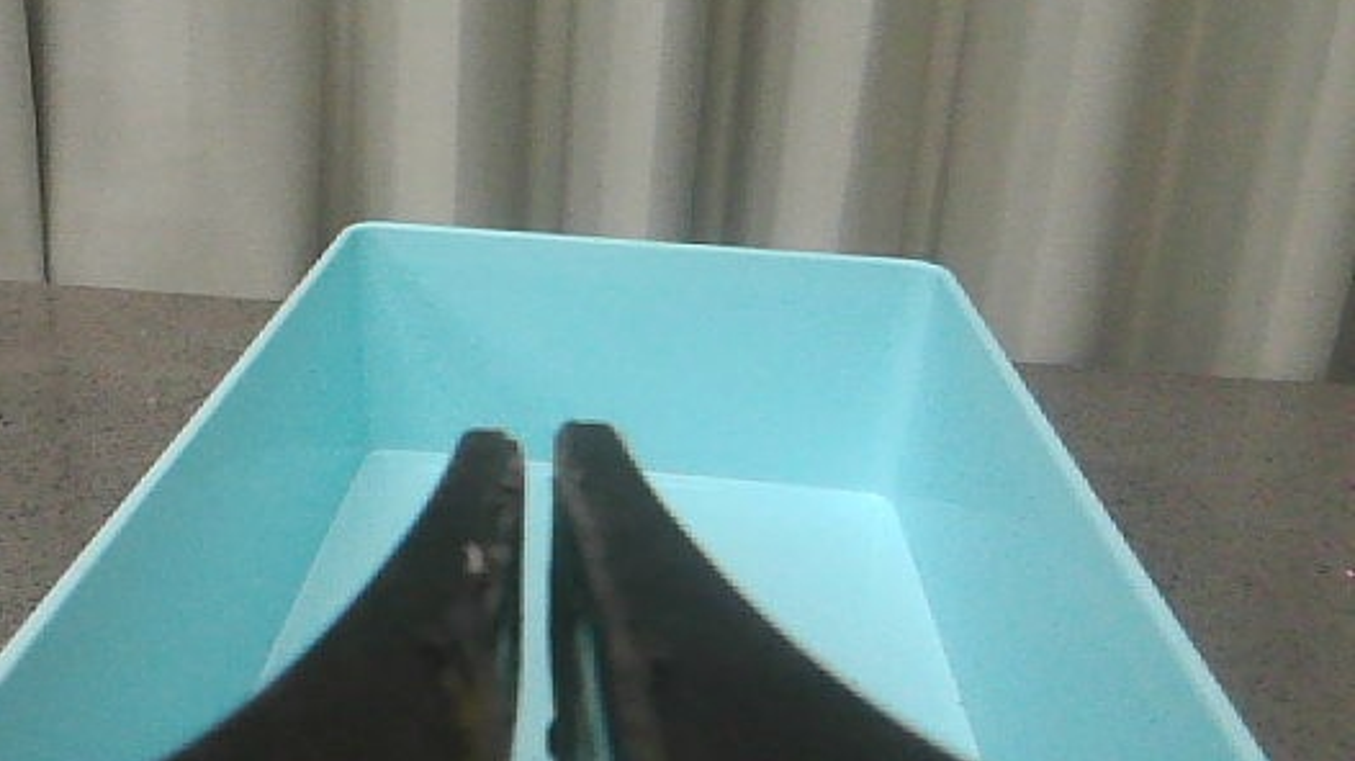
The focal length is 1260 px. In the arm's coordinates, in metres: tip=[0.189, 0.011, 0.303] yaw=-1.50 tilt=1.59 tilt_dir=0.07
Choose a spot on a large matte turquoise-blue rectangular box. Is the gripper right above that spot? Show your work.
Large matte turquoise-blue rectangular box: pixel (826, 412)
Spot straight below the gripper: below the image
Gap right in the image ≈ 0.146 m
Gap up in the image ≈ 0.363 m
Image right, in the arm's axes = (cos(yaw), sin(yaw)) = (cos(-1.50), sin(-1.50)) = (0.071, -0.997)
Image up, in the arm's axes = (-sin(yaw), cos(yaw)) = (0.997, 0.071)
Move = gap right × image right + gap up × image up = 0.146 × (0.071, -0.997) + 0.363 × (0.997, 0.071) = (0.372, -0.120) m
Target = tip + move = (0.189, 0.011) + (0.372, -0.120) = (0.561, -0.109) m
Distance to move = √(0.372² + (-0.120)²) = 0.391 m
Lined up (within 0.02 m)? 0.391 ≥ 0.02, so no
